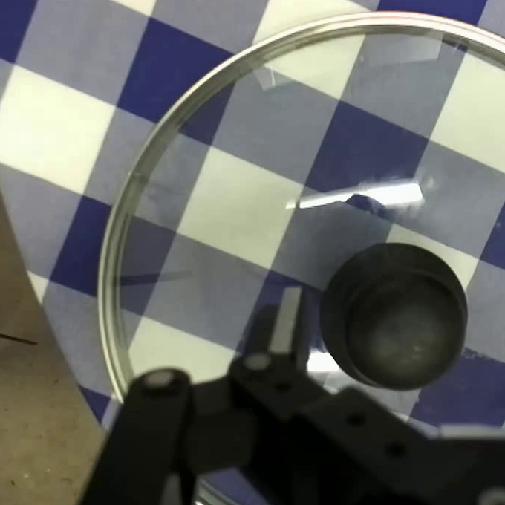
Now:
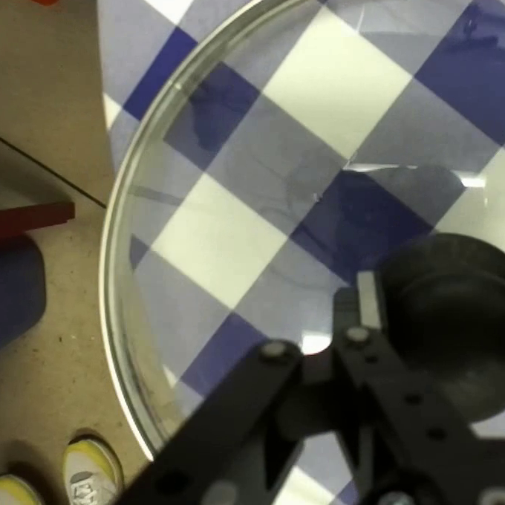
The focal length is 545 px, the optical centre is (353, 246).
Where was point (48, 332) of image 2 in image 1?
out of view
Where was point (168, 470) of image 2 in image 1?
on the gripper
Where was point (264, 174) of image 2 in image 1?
[198, 302]
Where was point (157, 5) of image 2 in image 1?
[58, 183]
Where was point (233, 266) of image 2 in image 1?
hidden
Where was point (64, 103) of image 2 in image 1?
out of view
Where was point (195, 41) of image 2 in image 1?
[102, 205]
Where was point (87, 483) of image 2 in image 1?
out of view
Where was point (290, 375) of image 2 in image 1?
on the gripper
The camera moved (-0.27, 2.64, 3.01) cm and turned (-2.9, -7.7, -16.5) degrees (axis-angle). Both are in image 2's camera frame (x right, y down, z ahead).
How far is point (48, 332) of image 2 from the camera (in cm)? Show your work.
Same point in image 1: out of view, so can't triangulate
Estimated depth ≈ 108.9 cm
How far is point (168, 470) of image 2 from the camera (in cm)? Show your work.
Same point in image 1: it moves with the camera, so can't triangulate
Estimated depth ≈ 8.7 cm
